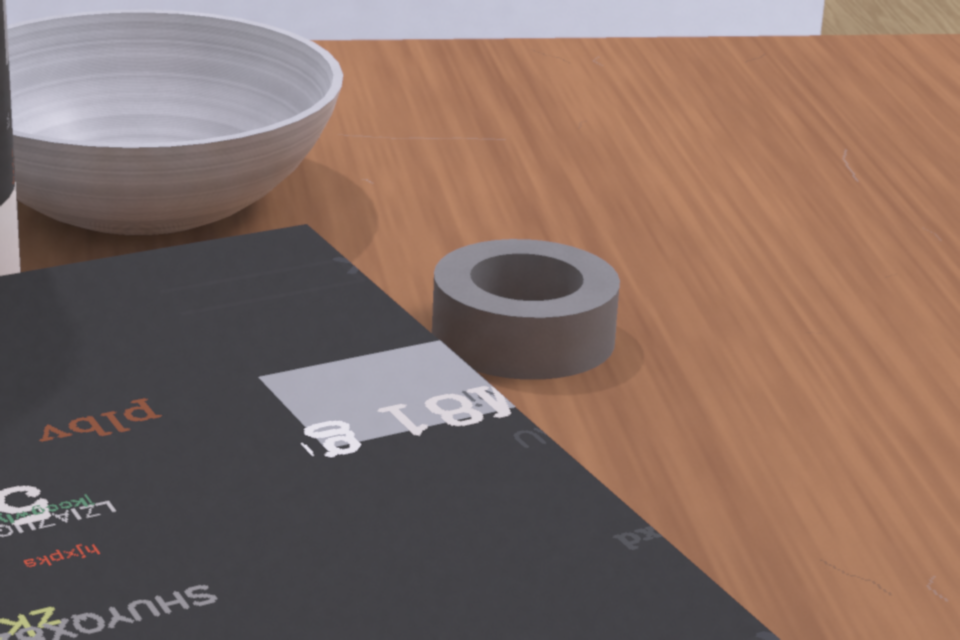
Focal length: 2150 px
From the camera's viewpoint, the farther of the bowl at pixel 160,102 and point 583,616 is the bowl at pixel 160,102.
From the camera's viewpoint, the farther of point 696,298 and point 114,589 is point 696,298.
From the camera's viewpoint, the farther of point 489,374 and point 847,213 is point 847,213.
